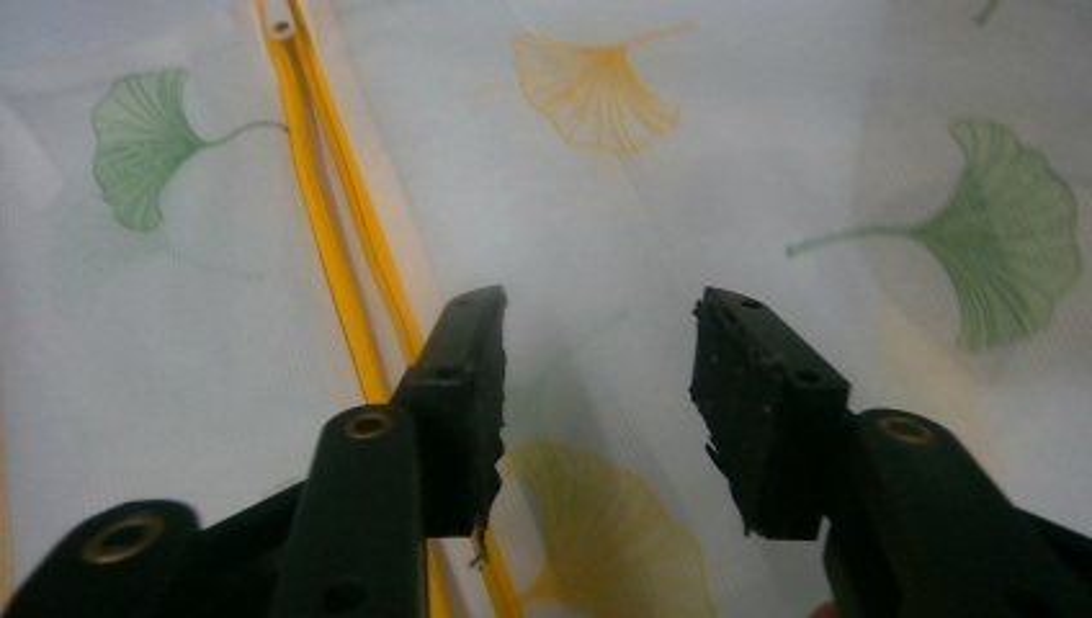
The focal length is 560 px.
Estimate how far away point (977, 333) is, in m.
0.15
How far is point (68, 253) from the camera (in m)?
0.15
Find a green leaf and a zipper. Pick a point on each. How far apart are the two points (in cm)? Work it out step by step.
Green leaf: pixel (150, 140), depth ≈ 16.6 cm
Zipper: pixel (315, 130), depth ≈ 16.7 cm
Offset across the image ≈ 4.9 cm
Depth offset = 16.7 − 16.6 = 0.1 cm
Distance = √(offset across the image² + depth offset²) = √(4.9² + 0.1²) = 4.9 cm
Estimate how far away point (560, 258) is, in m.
0.15
